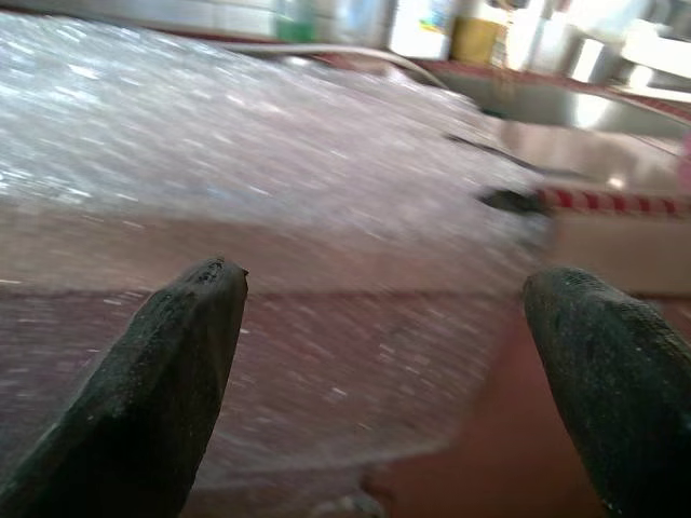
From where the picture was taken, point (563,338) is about 0.083 m away.
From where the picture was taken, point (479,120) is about 0.326 m away.
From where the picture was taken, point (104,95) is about 0.223 m away.
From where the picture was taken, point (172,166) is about 0.203 m away.
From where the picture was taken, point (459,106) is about 0.341 m away.
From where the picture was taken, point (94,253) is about 0.203 m away.
